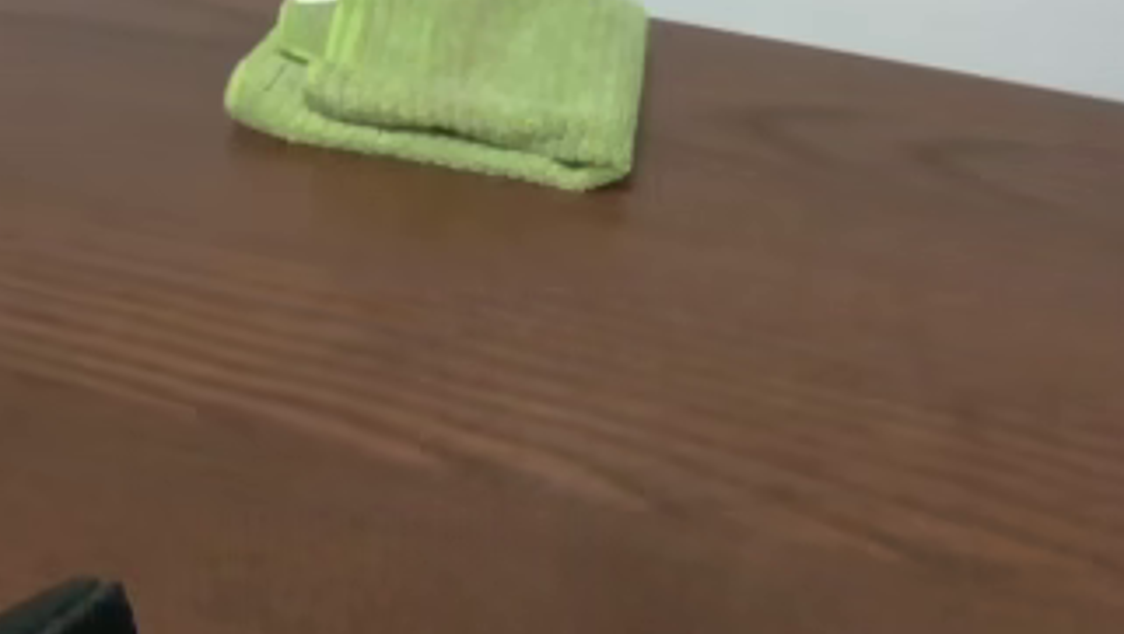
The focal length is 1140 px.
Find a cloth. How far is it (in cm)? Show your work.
Location: (460, 68)
Opposite edges: (274, 31), (639, 95)
Apparent size = √((639 − 274)² + (95 − 31)²) = 371 px
True size ≈ 16.0 cm
Distance = focal length × true size / apparent size = 1140 × 16.0 / 371 = 49.2 cm
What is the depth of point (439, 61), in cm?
48.2
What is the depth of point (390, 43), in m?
0.482
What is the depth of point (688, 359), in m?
0.385
